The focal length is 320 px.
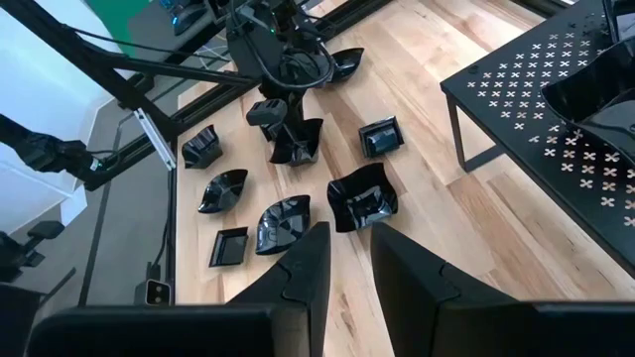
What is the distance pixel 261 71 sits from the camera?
0.405 metres

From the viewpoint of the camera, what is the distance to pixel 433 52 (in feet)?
1.844

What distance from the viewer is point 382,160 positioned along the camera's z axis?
0.484 m

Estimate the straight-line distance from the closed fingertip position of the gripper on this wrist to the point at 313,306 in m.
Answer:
0.048

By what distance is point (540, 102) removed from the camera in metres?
0.254

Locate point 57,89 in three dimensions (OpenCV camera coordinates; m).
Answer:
(-2.536, -0.841, 3.021)

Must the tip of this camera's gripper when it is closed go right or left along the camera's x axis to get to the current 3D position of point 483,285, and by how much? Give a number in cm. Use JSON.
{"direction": "right", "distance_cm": 2.1}

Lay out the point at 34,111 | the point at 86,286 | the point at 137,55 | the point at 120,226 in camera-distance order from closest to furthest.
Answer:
the point at 137,55, the point at 86,286, the point at 120,226, the point at 34,111

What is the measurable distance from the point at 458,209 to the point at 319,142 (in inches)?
10.28

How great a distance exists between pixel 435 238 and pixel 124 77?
2.227 ft

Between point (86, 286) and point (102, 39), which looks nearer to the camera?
point (102, 39)

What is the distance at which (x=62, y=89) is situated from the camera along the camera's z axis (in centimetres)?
306.3

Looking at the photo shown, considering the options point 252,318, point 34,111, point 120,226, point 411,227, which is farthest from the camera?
point 34,111

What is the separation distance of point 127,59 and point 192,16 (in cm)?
42.8

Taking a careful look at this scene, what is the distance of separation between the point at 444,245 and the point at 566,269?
0.116 meters

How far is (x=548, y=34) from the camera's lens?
11.26 inches

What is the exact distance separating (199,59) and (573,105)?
0.935 meters

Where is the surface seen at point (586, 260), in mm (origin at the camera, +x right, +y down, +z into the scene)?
(258, 81, 313)

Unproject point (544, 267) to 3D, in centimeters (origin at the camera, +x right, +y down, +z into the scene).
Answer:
(22.4, 9.1, 32.5)

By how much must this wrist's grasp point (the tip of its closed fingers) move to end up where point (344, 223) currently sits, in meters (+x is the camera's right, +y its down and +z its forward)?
(0.016, 0.040, 0.310)

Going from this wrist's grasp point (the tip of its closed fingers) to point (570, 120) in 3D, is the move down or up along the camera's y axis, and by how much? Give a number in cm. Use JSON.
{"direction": "up", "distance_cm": 5.9}

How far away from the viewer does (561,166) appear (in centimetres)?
22.2

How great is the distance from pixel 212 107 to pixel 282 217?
42.7 centimetres

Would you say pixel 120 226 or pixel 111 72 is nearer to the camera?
pixel 111 72

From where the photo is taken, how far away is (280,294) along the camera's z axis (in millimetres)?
60

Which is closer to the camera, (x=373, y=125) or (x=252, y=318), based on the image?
(x=252, y=318)

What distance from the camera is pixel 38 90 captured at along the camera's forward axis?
112.26 inches
